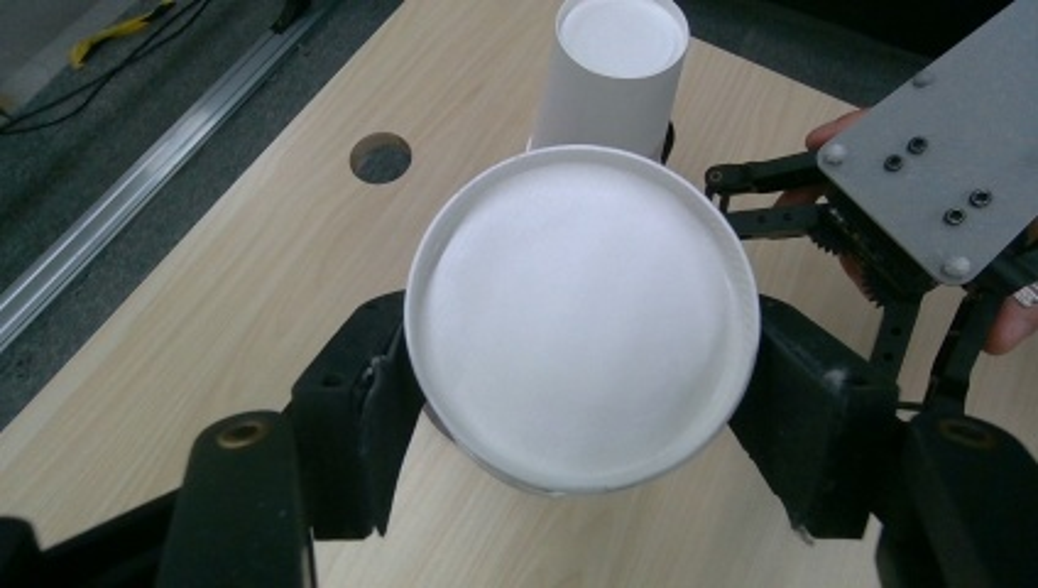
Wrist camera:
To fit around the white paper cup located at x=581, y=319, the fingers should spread 5.4 cm.
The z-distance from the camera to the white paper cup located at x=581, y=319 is 8.4 cm.
